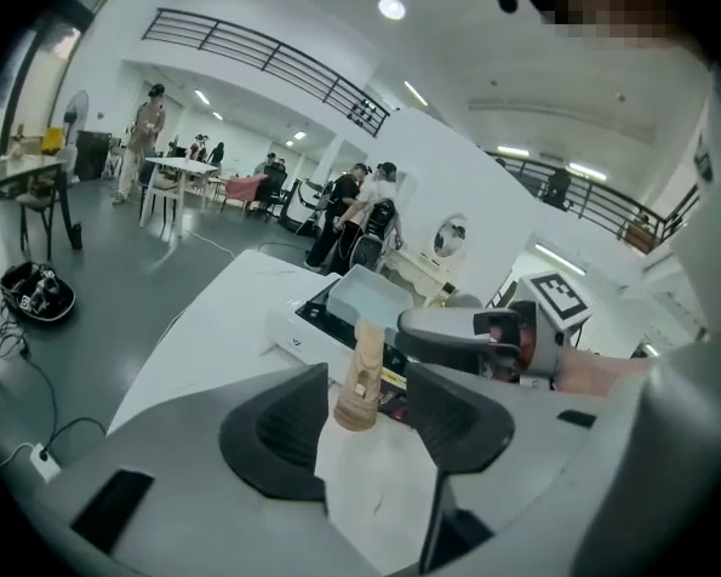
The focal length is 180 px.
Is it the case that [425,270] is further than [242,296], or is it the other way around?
[425,270]

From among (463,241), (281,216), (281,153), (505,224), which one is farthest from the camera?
(281,153)

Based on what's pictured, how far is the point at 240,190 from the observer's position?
266.6 cm

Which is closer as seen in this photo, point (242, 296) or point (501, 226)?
point (242, 296)

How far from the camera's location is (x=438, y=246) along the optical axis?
7.856ft

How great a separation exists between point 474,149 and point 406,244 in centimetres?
177.3

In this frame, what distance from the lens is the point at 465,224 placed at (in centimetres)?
209.7

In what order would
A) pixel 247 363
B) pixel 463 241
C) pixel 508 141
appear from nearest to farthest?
pixel 247 363
pixel 463 241
pixel 508 141

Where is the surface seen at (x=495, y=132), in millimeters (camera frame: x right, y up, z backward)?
(4616, 5322, -4182)

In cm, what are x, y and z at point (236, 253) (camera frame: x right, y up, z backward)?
(-144.3, 39.0, -189.4)

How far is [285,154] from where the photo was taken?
5872 mm

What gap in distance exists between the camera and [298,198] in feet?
10.638

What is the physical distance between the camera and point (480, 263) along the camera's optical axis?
1.952m

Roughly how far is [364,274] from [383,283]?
2.11 inches

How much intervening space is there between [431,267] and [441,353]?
2.357 meters

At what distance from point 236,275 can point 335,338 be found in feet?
1.071

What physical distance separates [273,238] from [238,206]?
161.7 centimetres

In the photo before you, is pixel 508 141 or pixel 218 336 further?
pixel 508 141

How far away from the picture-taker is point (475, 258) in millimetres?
1998

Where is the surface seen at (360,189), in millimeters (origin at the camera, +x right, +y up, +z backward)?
(-4, 1168, -1999)

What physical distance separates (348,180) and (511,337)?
2.252m

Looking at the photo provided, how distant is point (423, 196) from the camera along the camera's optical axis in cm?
262.8

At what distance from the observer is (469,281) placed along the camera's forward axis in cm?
204.2
